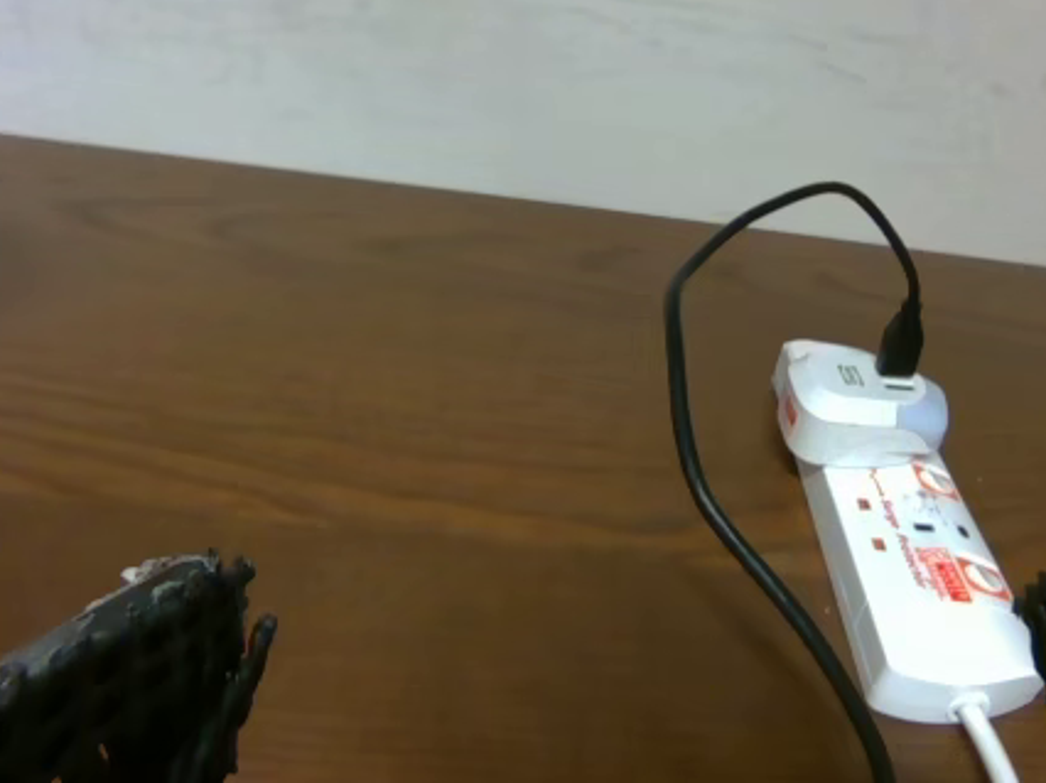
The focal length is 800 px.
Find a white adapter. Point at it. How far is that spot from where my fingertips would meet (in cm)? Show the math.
Where the fingertips would meet: pixel (621, 629), depth ≈ 9.5 cm
White adapter: pixel (863, 418), depth ≈ 33.6 cm
Ahead = object depth - fingertip depth = 33.6 - 9.5 = 24.1 cm
Right of the fingertips ≈ 10.1 cm
Down from the fingertips ≈ 0.0 cm
Total distance = sqrt(ahead^2 + right^2 + down^2) = sqrt(24.1^2 + 10.1^2 + 0.0^2) = 26.1 cm
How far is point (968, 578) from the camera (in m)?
0.296
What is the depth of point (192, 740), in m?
0.085
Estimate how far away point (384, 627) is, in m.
0.275
